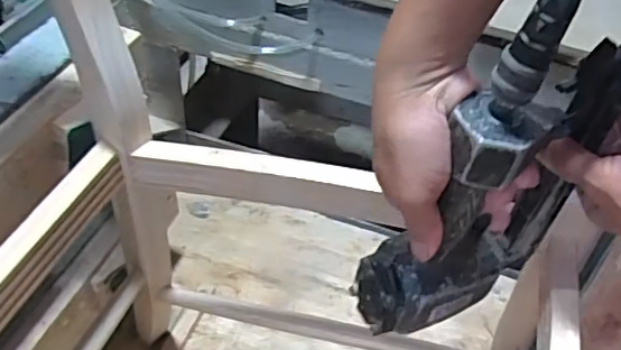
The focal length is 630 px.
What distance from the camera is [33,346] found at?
0.685 m

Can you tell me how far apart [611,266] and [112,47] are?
447 mm

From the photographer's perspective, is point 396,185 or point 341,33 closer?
point 396,185

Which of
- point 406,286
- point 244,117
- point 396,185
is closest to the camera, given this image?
point 396,185

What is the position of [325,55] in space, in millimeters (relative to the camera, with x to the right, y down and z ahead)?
(21, -166, 860)

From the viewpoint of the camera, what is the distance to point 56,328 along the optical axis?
0.722 metres

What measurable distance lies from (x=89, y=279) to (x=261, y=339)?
272mm

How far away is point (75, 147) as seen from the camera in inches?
23.12

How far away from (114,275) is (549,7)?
0.608 metres

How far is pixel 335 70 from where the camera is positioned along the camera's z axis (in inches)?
34.43

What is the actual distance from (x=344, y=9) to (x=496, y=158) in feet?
1.620

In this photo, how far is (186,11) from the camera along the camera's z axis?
35.48 inches

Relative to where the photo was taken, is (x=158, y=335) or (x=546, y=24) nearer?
(x=546, y=24)

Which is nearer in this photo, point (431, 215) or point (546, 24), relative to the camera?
point (546, 24)

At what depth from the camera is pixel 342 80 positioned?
2.892ft

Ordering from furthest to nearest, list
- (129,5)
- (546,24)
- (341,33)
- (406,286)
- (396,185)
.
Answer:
(129,5)
(341,33)
(406,286)
(396,185)
(546,24)

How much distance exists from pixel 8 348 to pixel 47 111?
0.259 m

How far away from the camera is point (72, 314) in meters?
0.735

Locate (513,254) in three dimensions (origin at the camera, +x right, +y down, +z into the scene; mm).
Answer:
(168, 65, 510)

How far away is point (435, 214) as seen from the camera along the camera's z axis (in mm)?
408

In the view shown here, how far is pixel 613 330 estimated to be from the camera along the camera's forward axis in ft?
1.837

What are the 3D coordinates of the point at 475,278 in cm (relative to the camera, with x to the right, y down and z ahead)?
(12.4, 7.7, 46.8)

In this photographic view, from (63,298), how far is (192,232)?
31.7 cm
